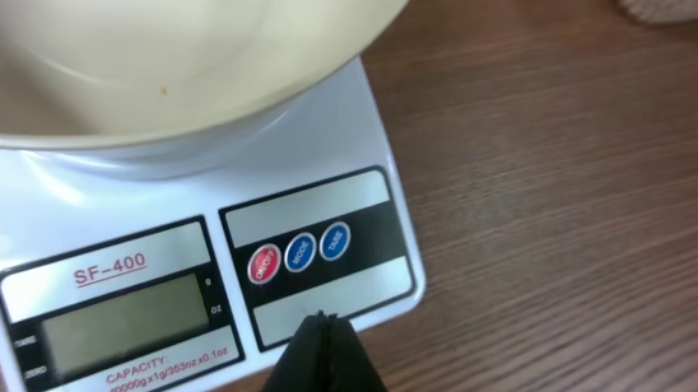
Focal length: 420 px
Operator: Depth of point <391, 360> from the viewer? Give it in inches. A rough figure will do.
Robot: 7 inches
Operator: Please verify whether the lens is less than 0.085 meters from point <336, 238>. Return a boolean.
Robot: false
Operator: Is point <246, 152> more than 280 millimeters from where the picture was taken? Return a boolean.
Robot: false
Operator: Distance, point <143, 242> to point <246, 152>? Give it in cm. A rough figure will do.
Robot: 5 centimeters
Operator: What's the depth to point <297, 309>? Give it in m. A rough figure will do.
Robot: 0.16 meters
